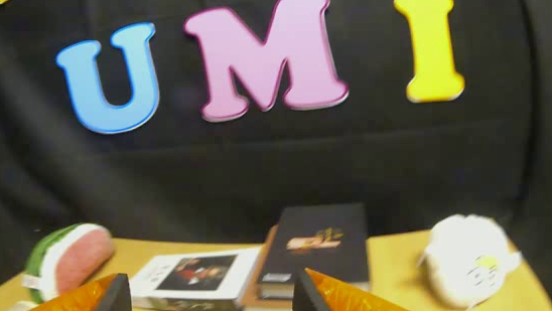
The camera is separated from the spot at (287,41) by 724 millimetres.
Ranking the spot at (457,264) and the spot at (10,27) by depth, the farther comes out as the spot at (10,27).
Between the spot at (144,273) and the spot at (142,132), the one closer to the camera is the spot at (144,273).
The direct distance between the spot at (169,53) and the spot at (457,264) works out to 792 millimetres.
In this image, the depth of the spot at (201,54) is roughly 744 millimetres.
